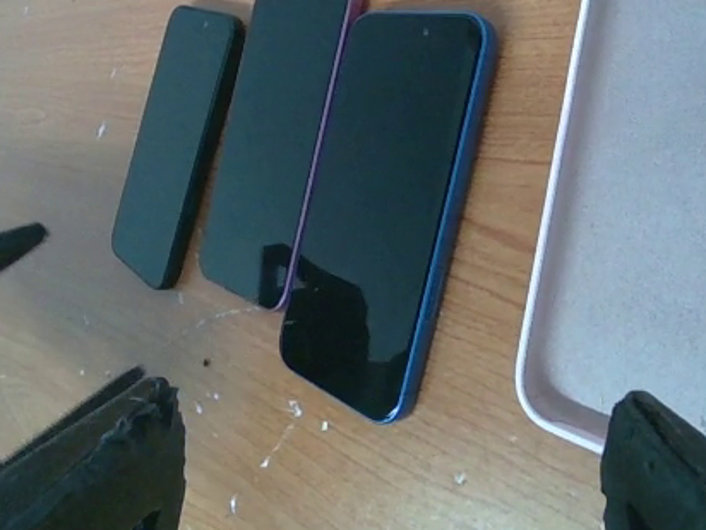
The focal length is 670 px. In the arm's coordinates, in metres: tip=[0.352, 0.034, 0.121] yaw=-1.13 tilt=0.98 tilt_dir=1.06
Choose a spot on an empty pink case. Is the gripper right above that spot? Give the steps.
Empty pink case: pixel (698, 186)
Spot straight below the gripper: (671, 385)
Error right in the image: about 0.013 m
Error up in the image: about 0.051 m
Image right, in the arm's axes = (cos(yaw), sin(yaw)) = (cos(-1.13), sin(-1.13)) = (0.427, -0.904)
Image up, in the arm's axes = (-sin(yaw), cos(yaw)) = (0.904, 0.427)
Move = error right * image right + error up * image up = 0.013 * (0.427, -0.904) + 0.051 * (0.904, 0.427) = (0.052, 0.010) m
Goal = tip + move = (0.352, 0.034) + (0.052, 0.010) = (0.404, 0.044) m
Distance to move = sqrt(0.052^2 + 0.010^2) = 0.053 m
Lined up (within 0.02 m)? 0.053 >= 0.02, so no
